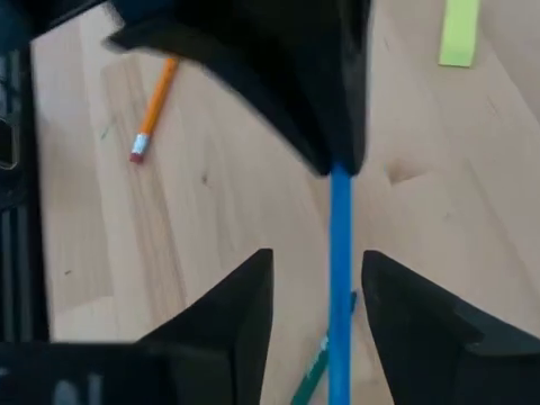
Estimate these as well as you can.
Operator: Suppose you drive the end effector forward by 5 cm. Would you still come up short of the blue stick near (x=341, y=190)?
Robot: no
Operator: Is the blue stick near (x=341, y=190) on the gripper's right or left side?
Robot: right
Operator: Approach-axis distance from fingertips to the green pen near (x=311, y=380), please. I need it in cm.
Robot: about 5.4 cm
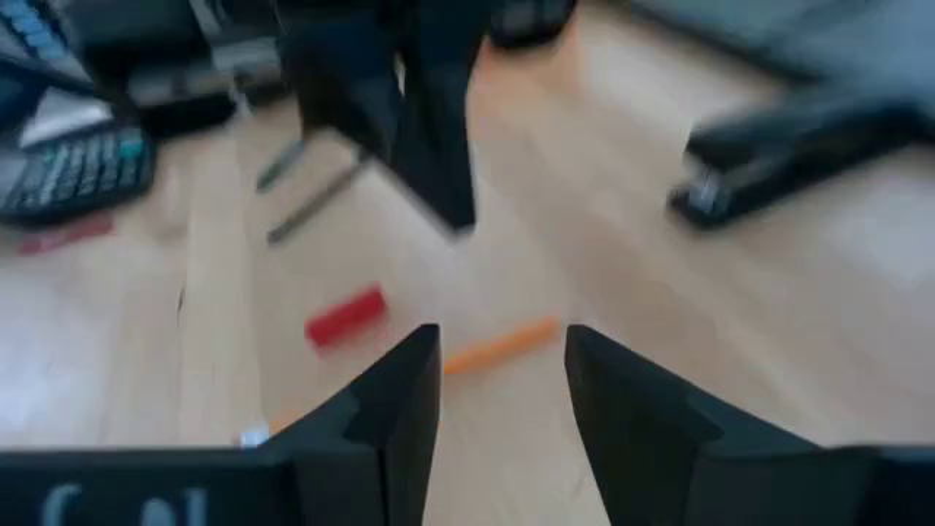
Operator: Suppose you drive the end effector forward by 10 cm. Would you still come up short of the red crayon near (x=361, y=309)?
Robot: yes
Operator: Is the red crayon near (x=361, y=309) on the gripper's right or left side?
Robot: left
